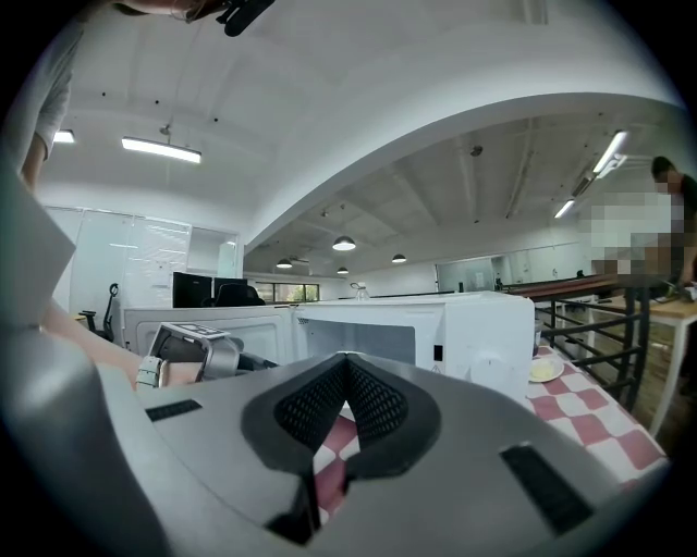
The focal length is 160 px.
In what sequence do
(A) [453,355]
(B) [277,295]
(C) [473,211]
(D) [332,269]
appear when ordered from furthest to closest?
(D) [332,269] > (B) [277,295] > (C) [473,211] > (A) [453,355]

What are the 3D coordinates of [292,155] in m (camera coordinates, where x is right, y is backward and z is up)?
(-0.869, -2.111, 1.861)

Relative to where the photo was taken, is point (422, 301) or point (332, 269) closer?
point (422, 301)

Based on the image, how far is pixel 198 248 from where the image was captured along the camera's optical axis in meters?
2.471

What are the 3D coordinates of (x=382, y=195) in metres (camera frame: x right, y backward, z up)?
(0.814, -3.726, 1.979)

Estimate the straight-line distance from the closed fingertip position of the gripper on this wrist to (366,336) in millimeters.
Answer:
483

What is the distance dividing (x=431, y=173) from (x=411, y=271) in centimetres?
334.4

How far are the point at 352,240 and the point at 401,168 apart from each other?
1.803 meters

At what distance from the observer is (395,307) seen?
0.772 feet

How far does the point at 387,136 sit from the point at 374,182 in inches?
94.10

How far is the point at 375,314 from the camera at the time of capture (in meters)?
0.257

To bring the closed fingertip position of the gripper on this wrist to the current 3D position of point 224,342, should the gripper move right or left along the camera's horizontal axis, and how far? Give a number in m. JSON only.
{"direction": "left", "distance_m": 0.117}

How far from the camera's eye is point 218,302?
966 mm

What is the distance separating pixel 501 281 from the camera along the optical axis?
13.994 feet

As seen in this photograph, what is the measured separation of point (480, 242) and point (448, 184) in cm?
253.9

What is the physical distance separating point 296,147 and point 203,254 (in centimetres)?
259.1

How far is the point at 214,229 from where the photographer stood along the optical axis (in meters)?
2.580

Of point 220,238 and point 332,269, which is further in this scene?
point 332,269

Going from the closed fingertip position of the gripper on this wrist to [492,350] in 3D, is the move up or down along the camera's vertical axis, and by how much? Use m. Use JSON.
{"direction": "down", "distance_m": 0.026}

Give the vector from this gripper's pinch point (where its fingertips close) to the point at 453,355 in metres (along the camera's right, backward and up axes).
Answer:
(0.126, -0.053, -0.037)

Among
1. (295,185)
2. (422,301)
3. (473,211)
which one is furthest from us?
(473,211)

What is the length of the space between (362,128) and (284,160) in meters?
1.616

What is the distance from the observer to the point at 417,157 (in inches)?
98.64

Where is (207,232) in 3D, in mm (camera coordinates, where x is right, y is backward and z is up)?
(-2757, -2565, 863)

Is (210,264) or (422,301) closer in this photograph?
(422,301)

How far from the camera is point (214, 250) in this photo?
2.738m

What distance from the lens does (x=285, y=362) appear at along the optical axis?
35.1 cm
